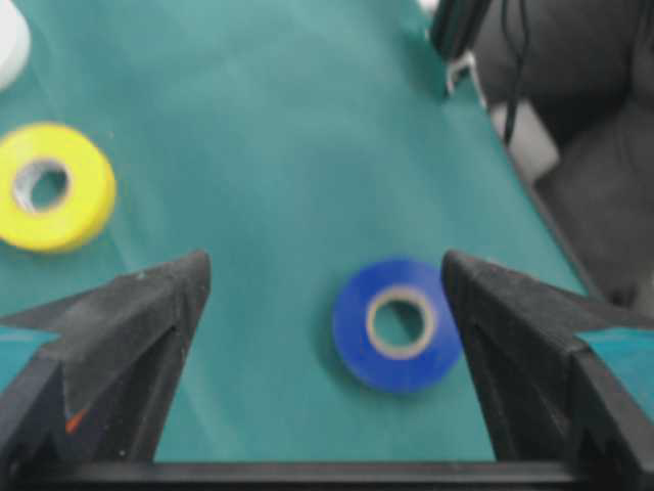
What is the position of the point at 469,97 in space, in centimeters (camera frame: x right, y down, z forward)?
(9.5, -9.0, 40.6)

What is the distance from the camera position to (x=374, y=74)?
1.350 ft

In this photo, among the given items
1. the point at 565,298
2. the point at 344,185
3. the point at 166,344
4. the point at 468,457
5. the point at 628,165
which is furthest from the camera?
the point at 628,165

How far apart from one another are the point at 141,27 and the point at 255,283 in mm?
186

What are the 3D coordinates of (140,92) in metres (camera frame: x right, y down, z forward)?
(-0.113, -0.094, 0.413)

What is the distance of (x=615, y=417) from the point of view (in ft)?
0.286

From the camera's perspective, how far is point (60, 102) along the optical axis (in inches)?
16.24

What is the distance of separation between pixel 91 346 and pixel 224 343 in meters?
0.282

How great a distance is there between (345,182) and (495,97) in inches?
14.45

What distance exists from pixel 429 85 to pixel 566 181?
0.390 m

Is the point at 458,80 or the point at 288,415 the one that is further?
the point at 458,80

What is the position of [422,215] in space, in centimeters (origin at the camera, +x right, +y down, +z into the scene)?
(6.3, -1.6, 39.1)

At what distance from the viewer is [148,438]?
12.9cm

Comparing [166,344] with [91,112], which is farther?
[91,112]

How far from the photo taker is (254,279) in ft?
1.266

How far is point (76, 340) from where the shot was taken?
0.331ft

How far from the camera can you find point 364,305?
1.193 feet

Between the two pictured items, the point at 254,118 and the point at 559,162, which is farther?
the point at 559,162

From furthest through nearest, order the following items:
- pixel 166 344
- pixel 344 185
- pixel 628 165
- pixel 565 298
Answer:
pixel 628 165
pixel 344 185
pixel 166 344
pixel 565 298

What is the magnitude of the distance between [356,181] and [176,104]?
0.124 meters

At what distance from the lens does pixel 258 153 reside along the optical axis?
1.319 feet

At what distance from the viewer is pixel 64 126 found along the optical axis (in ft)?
1.342
